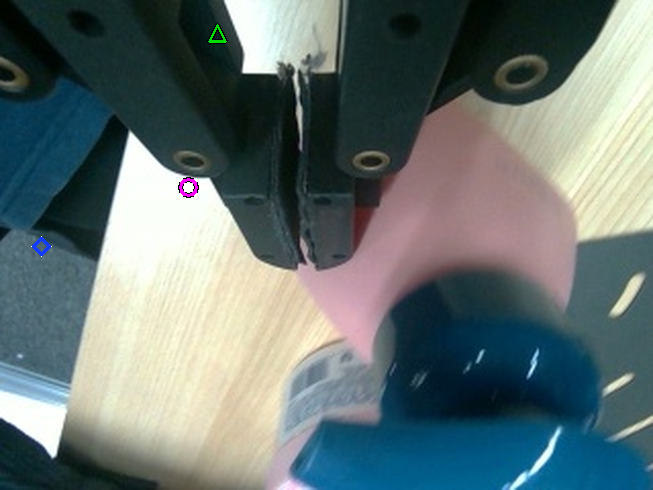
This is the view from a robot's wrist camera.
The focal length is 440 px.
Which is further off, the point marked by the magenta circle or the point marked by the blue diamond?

The point marked by the blue diamond

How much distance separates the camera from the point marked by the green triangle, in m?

0.070 metres

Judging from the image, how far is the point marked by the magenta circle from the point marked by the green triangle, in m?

0.129 metres

